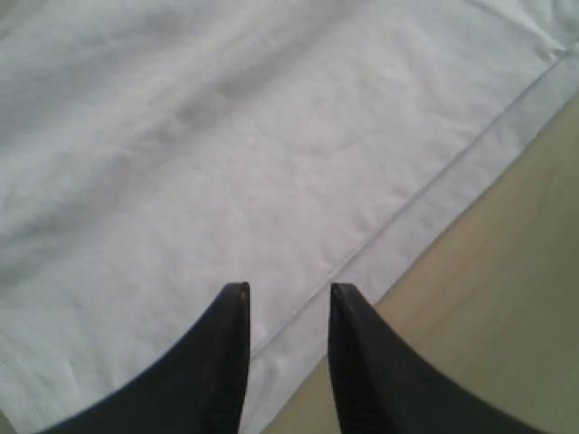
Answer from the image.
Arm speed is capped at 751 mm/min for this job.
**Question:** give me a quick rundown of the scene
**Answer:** A white cloth with a seam running along its edge covers most of the view, with some soft wrinkles toward the upper left. It lies on a plain tan surface that shows at the lower right. Two dark gripper fingers reach in from the bottom, over the cloth's edge.

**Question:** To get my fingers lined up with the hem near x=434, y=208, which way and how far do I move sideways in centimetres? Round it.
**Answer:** The off-center distance of the hem near x=434, y=208 from the gripper centerline is 6 centimetres to the right.

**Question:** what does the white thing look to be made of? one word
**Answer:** fabric

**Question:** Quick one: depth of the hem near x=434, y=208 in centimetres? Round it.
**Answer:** From the lens, the hem near x=434, y=208 is about 20 centimetres away.

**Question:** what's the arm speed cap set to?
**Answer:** 751 mm/min

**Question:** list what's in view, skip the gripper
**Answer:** white cloth, tan surface

